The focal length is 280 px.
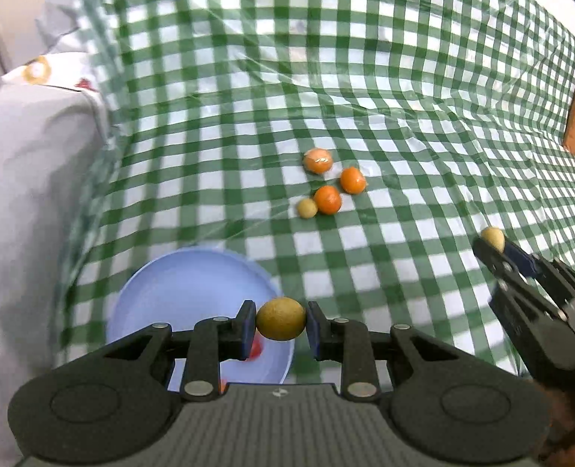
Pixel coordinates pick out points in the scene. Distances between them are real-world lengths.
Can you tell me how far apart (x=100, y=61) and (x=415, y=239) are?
57.0cm

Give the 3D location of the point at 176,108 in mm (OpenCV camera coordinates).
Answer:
(-206, -235, 451)

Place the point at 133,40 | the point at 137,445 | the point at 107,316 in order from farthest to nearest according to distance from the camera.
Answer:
1. the point at 133,40
2. the point at 107,316
3. the point at 137,445

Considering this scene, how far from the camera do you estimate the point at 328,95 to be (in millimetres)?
476

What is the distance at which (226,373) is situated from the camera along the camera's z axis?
25.1 centimetres

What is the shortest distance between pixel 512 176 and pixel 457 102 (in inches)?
8.51

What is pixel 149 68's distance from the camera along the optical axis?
1.303 feet

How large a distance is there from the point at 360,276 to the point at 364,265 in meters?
0.02

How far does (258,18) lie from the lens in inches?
15.36

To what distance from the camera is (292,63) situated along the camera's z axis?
0.46 metres

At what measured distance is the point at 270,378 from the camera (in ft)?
0.80

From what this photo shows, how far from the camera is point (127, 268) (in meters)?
0.28

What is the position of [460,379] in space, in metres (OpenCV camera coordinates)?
(0.046, 0.038, 0.055)

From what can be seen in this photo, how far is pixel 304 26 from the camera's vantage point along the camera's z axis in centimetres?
41.1

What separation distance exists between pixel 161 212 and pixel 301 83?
1.151 ft

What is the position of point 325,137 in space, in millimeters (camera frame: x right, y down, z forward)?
(64, -161, 443)

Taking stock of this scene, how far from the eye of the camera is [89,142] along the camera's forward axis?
33.8cm

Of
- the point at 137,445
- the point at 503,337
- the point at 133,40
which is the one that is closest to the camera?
the point at 137,445

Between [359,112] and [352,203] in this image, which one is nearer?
[352,203]

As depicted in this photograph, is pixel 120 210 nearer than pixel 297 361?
No

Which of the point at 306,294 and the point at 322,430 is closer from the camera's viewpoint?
the point at 322,430

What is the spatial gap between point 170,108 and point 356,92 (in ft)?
1.19

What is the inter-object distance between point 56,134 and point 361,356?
1.394ft
